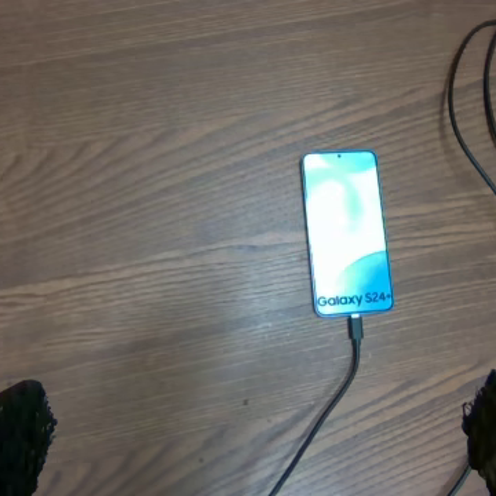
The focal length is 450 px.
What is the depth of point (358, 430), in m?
0.407
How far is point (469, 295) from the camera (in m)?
0.438
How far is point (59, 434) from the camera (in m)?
0.381
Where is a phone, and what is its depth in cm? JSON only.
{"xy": [346, 233], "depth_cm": 42.6}
